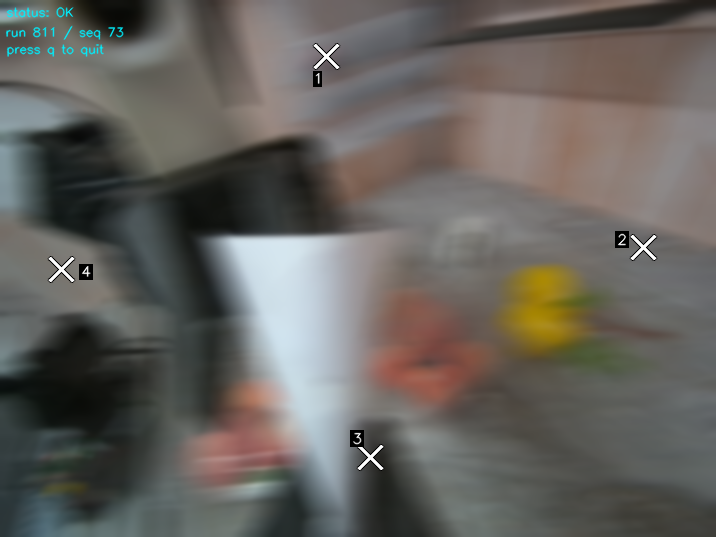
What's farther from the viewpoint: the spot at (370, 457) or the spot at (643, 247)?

From the camera's viewpoint, the farther of the spot at (370, 457) and the spot at (643, 247) is the spot at (643, 247).

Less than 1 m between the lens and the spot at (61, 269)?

Yes

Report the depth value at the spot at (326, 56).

The spot at (326, 56) has a depth from the camera of 0.516 m.

